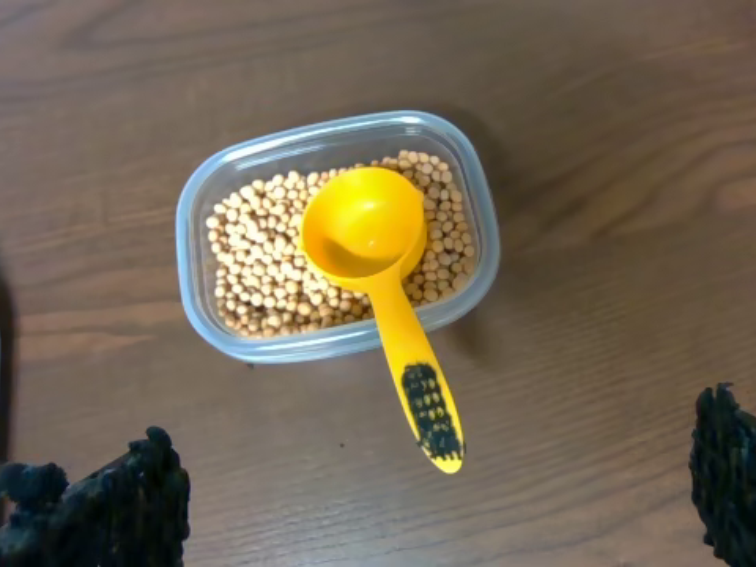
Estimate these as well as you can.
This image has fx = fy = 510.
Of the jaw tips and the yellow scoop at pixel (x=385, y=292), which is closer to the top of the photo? The yellow scoop at pixel (x=385, y=292)
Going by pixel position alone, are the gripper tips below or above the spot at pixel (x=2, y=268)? Below
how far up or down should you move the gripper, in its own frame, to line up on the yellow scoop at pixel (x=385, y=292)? 3cm down
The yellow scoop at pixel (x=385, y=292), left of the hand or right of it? Left
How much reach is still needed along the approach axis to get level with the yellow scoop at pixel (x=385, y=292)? 14cm
